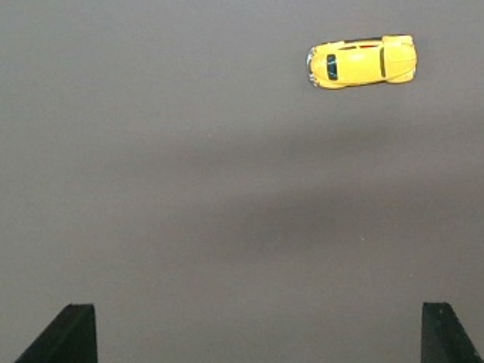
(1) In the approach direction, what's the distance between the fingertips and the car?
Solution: approximately 15.3 inches
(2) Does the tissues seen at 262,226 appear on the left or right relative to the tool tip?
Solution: not found
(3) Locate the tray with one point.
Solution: no tray in view
